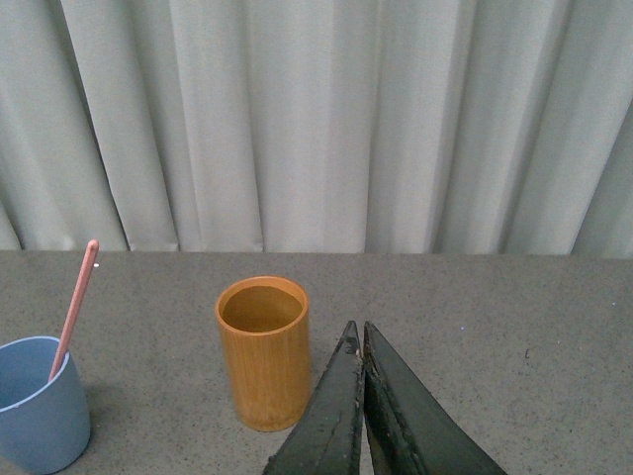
How far forward of the tool tip is the blue cup @ (45, 420), along the tool axis? 12 cm
Is the blue cup @ (45, 420) on the left or right of the gripper as seen in the photo? Left
Does the hand have to go higher or lower in its camera image to point at the blue cup @ (45, 420)? Down
